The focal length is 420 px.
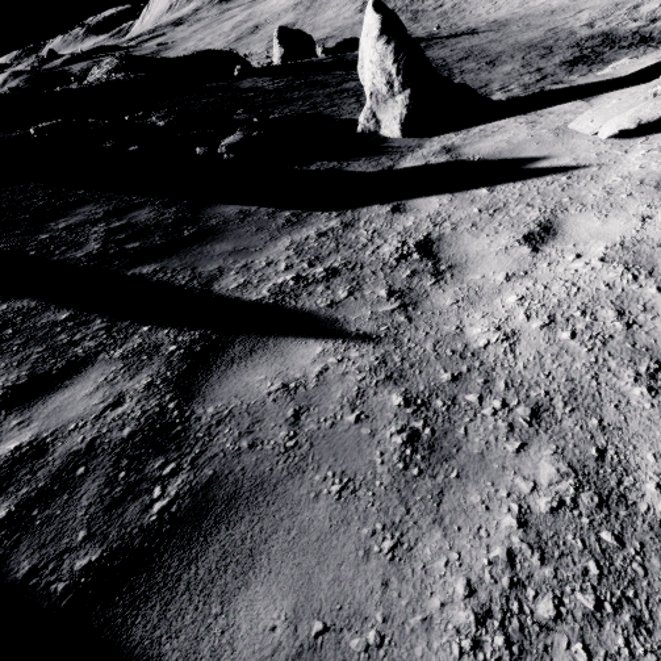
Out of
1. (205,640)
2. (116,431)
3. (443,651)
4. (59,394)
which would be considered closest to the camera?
(443,651)

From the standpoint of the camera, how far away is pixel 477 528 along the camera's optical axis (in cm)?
173

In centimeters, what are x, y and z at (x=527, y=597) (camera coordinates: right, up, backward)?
(73, -98, -148)

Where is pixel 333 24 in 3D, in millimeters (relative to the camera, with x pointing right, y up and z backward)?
(849, 57087, -78656)

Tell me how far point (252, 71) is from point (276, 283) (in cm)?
2690

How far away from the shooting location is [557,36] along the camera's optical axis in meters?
21.4

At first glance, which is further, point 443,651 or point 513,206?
point 513,206

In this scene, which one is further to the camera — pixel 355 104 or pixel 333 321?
pixel 355 104

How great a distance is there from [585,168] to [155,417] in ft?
16.4

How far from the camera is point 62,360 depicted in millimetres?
3417

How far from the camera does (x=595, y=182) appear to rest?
4.21 metres

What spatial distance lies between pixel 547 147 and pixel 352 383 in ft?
16.2

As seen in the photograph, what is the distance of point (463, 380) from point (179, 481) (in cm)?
165

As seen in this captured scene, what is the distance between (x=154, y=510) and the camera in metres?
2.09

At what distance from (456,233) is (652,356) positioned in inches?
92.9

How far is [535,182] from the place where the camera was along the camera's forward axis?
467 centimetres

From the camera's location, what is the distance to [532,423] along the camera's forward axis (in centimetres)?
211

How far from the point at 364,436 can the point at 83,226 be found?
556 centimetres

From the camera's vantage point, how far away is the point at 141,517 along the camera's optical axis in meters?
2.07

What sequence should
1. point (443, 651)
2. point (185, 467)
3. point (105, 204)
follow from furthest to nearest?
point (105, 204) → point (185, 467) → point (443, 651)

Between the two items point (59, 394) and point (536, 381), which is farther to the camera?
point (59, 394)

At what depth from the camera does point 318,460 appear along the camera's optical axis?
2.17 meters

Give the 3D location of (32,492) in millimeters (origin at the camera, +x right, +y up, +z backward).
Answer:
(-1528, -836, -2311)
